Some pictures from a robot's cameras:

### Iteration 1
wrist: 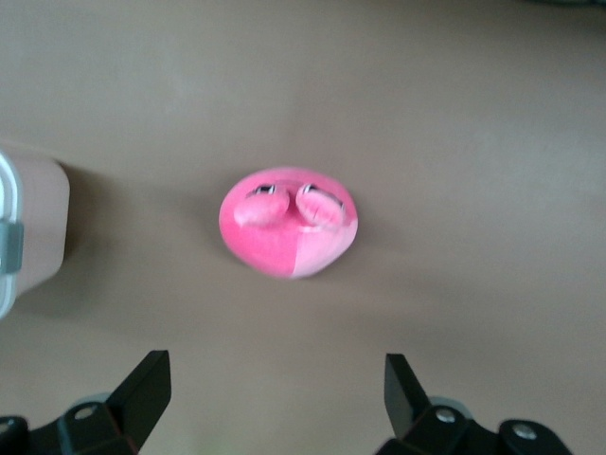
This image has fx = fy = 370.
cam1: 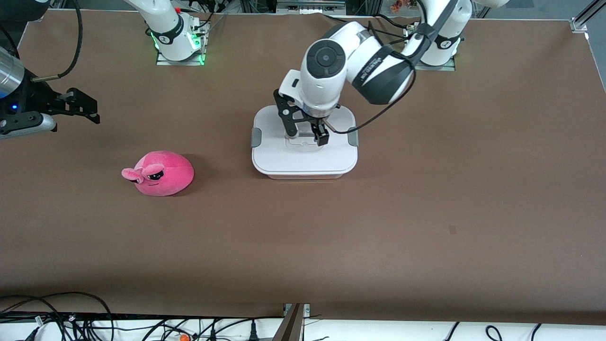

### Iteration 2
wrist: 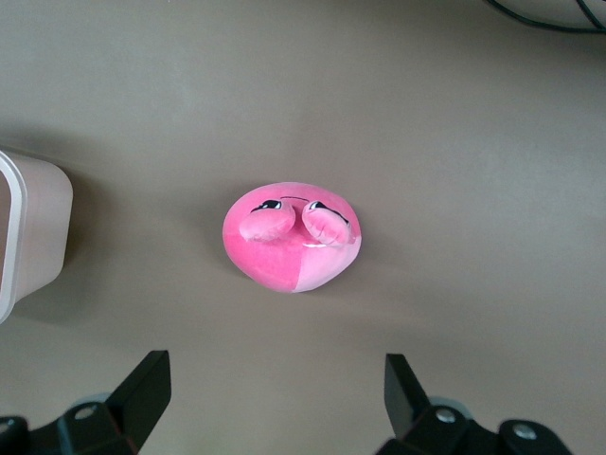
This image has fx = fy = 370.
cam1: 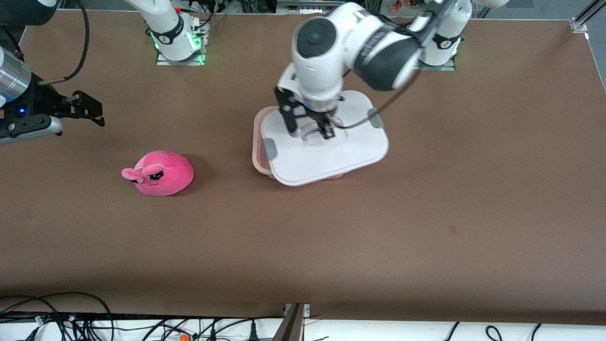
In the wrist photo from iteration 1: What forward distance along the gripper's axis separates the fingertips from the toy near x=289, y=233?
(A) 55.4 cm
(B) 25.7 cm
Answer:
(B)
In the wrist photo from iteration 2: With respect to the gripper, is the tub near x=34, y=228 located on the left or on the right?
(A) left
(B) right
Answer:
(A)
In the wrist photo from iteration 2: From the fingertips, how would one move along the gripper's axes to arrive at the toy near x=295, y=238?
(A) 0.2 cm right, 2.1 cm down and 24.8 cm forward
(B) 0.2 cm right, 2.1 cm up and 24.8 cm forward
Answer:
(B)
